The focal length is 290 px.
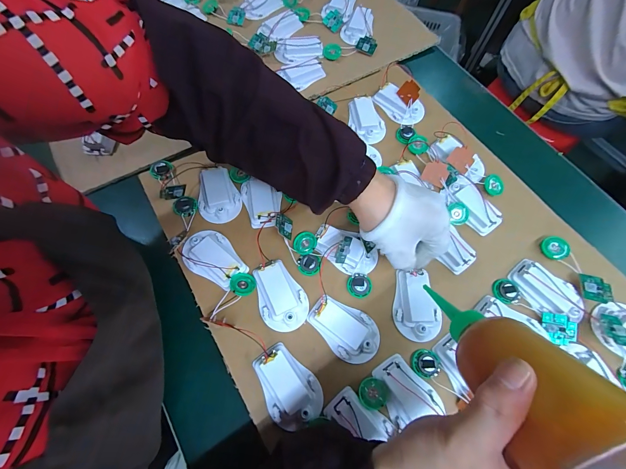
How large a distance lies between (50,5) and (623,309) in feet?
1.86

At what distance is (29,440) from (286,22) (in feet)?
1.91

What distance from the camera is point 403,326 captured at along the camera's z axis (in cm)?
31.7

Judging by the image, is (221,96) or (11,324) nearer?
(11,324)

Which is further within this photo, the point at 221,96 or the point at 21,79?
the point at 221,96

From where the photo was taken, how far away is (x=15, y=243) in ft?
0.58

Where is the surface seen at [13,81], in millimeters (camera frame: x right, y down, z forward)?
(-183, -93, 174)

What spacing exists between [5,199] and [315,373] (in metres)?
0.28

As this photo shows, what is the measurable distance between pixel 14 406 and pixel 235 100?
247mm

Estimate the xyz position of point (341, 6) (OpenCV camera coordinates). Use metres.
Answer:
(0.048, -0.392, 0.490)

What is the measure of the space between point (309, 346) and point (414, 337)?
0.12m

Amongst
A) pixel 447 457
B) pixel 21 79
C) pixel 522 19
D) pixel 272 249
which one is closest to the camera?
pixel 447 457

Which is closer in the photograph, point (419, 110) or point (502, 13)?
point (419, 110)

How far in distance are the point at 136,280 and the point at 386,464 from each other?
23.3 centimetres

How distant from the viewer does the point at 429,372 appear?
29.6cm

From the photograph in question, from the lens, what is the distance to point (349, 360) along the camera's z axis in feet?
0.99

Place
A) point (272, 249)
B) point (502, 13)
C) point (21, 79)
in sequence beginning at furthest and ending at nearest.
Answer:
1. point (502, 13)
2. point (272, 249)
3. point (21, 79)

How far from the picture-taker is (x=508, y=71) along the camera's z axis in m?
0.71

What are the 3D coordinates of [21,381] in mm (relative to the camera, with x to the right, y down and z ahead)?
(-171, 86, 168)

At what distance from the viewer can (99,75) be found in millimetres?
199

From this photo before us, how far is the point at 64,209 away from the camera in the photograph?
21.5cm

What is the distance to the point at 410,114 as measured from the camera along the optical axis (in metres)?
0.42

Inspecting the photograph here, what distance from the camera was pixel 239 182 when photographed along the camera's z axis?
14.99 inches
